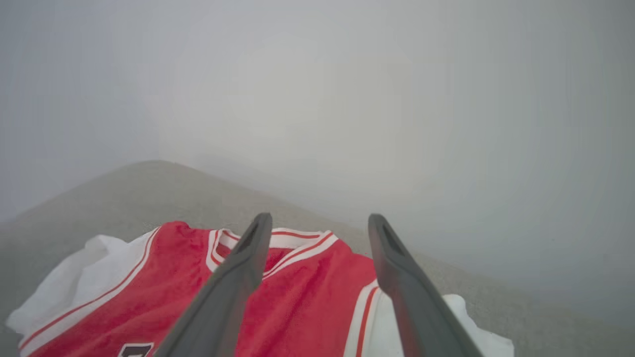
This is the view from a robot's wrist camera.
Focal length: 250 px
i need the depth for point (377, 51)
27.8 centimetres
